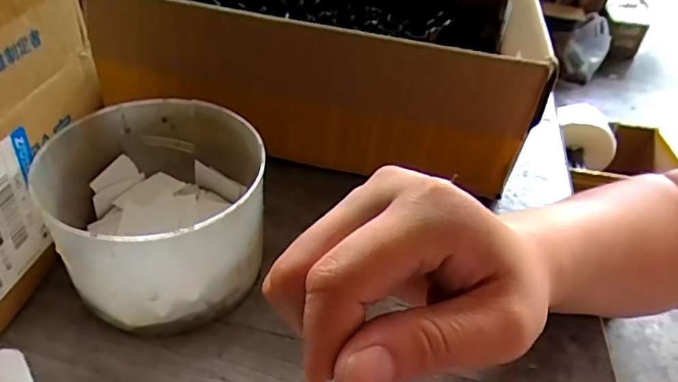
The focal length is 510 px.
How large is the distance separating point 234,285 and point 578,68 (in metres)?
1.852

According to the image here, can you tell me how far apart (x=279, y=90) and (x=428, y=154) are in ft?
0.379

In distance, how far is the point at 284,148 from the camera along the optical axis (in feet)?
1.290

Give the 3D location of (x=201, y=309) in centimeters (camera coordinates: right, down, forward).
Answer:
(-7.4, 6.4, 27.6)

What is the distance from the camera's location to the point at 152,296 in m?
0.252

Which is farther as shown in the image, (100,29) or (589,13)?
(589,13)

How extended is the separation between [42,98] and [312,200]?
0.585 feet

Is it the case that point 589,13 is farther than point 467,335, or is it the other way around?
point 589,13

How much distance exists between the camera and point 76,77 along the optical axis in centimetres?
29.0

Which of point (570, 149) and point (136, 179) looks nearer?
point (136, 179)

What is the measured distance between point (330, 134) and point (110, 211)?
0.518 ft

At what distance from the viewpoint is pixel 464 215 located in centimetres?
15.6

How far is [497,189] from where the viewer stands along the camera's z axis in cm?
37.3

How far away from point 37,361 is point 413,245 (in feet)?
0.716

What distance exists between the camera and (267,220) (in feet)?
1.150

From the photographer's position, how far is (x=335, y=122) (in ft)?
1.206

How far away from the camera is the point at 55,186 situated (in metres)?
0.277

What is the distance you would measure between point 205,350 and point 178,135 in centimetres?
13.4

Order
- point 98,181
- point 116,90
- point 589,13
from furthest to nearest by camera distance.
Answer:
point 589,13
point 116,90
point 98,181

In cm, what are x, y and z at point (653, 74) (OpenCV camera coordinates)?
(120.1, -44.2, 193.9)

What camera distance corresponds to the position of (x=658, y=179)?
32.9cm

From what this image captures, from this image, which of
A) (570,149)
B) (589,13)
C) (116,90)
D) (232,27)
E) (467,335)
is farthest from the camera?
(589,13)

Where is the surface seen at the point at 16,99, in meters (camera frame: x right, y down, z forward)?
(-0.155, -0.044, 0.244)
